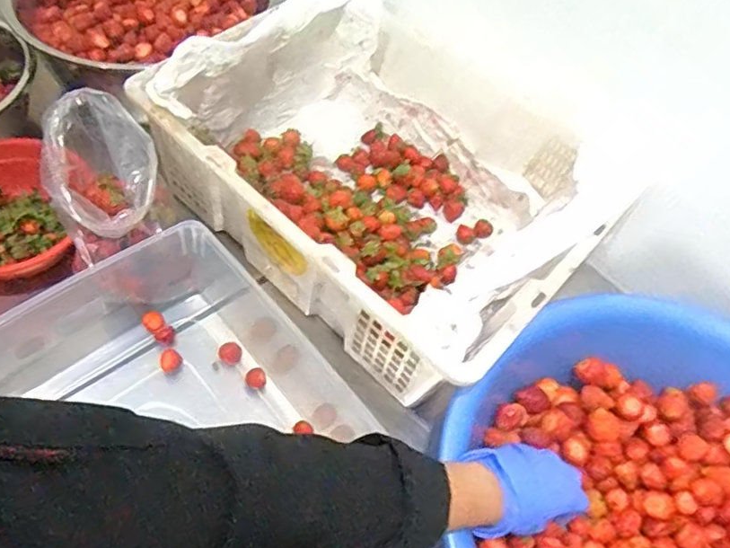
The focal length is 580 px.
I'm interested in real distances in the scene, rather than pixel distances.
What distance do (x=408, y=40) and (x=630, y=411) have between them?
507 millimetres

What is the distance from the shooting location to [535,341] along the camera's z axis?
24.08 inches

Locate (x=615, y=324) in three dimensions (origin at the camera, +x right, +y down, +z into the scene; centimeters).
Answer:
(24.3, 4.9, 61.3)

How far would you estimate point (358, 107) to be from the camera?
846mm

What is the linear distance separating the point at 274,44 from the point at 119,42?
21.0cm

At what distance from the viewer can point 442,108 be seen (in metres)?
0.770

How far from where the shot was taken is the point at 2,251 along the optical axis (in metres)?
0.623

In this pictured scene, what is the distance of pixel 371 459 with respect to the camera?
0.391 m

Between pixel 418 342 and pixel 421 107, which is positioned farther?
pixel 421 107

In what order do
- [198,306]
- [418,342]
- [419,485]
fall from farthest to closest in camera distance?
[198,306] → [418,342] → [419,485]

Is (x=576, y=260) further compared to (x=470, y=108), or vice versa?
(x=470, y=108)

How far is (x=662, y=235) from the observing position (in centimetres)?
74.4

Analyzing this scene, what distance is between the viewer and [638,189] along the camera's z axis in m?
0.629

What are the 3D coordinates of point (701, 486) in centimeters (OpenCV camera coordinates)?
(30.3, 19.3, 58.3)

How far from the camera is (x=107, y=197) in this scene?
57.4 centimetres

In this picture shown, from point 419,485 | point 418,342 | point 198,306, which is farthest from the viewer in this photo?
point 198,306

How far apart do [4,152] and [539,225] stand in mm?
620

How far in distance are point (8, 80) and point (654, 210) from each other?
85.6cm

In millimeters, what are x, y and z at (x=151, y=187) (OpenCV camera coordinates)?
(-207, -84, 543)

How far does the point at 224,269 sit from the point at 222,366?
0.364ft

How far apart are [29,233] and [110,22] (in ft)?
0.995

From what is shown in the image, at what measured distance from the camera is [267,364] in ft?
2.121
